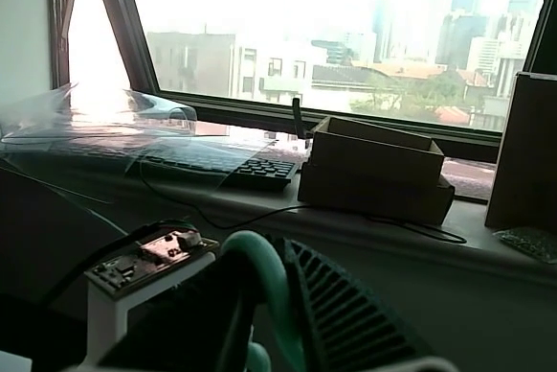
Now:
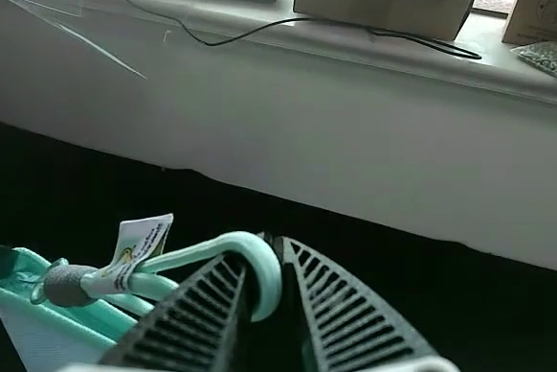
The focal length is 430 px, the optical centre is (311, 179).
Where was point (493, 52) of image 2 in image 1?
[477, 235]
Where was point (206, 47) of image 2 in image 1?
[218, 230]
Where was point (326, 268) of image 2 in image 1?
on the gripper
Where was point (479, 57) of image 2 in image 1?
[465, 240]
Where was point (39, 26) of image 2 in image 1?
[70, 210]
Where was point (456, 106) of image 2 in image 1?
[450, 285]
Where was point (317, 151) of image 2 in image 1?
hidden
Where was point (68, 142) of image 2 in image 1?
[72, 317]
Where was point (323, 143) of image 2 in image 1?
hidden
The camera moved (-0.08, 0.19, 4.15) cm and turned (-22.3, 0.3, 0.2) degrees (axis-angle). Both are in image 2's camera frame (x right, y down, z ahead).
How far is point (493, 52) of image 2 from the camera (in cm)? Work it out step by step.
Same point in image 1: (477, 235)
Lens distortion: small
Without the rotation = (477, 235) rotated by (22.3, -0.3, -0.2) degrees = (479, 64)
Disparity in x = 479 - 493 = -14 px
Pixels from centre = 479 - 311 = 168 px
Depth = (focal length * move right - pixels from centre * move ahead) / disparity = (430 * (-0.08) - 168 * 4.15) / (-14) = (-34.4 - 697.2) / (-14) = -731.6 / (-14) = 52.3 cm
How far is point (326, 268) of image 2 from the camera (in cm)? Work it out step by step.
Same point in image 1: it moves with the camera, so can't triangulate
Estimated depth: about 11.3 cm
